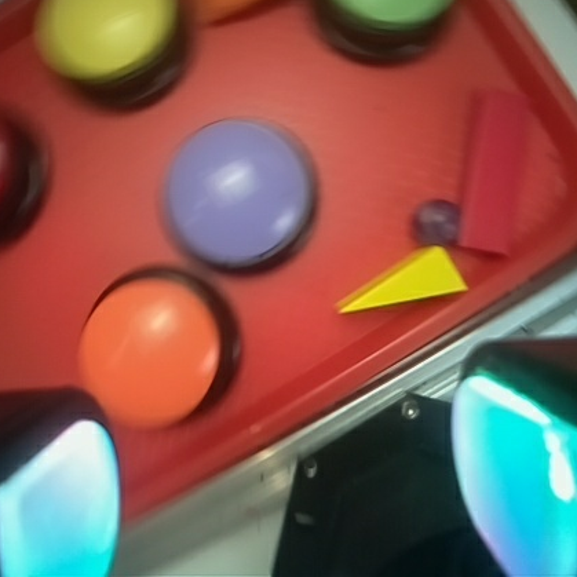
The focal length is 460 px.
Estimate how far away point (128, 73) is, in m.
0.246
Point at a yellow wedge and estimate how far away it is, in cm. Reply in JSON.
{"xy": [405, 284], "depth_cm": 23.1}
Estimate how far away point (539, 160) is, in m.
0.264
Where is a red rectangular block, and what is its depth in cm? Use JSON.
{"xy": [496, 171], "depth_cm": 25.0}
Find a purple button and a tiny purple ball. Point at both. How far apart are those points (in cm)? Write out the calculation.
Purple button: pixel (240, 190), depth ≈ 23.3 cm
Tiny purple ball: pixel (434, 219), depth ≈ 24.0 cm
Gap across the image ≈ 10.3 cm
Depth gap = 24.0 - 23.3 = 0.7 cm
Straight-line distance = sqrt(gap across the image^2 + depth gap^2) = sqrt(10.3^2 + 0.7^2) = 10.3 cm
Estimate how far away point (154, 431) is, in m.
0.254
